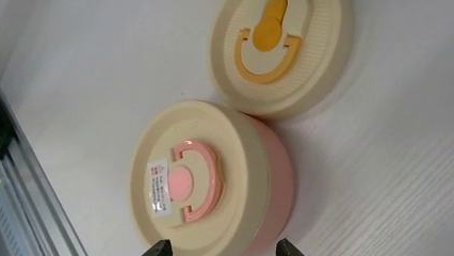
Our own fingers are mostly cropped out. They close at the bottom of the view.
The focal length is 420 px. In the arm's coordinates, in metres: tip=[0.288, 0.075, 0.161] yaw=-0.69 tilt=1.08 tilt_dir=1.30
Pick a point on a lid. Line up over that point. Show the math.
Lid: at (280, 43)
Going straight down, the gripper lands at: (361, 235)
Error right in the picture ≈ -0.048 m
Error up in the picture ≈ 0.132 m
Picture right, in the arm's axes = (cos(yaw), sin(yaw)) = (cos(-0.69), sin(-0.69)) = (0.771, -0.637)
Picture up, in the arm's axes = (-sin(yaw), cos(yaw)) = (0.637, 0.771)
Move = error right * picture right + error up * picture up = -0.048 * (0.771, -0.637) + 0.132 * (0.637, 0.771) = (0.047, 0.132) m
Target = tip + move = (0.288, 0.075) + (0.047, 0.132) = (0.335, 0.207) m
Length of the move = sqrt(0.047^2 + 0.132^2) = 0.140 m
Lined up before the move (within 0.02 m)? 0.140 >= 0.02, so no
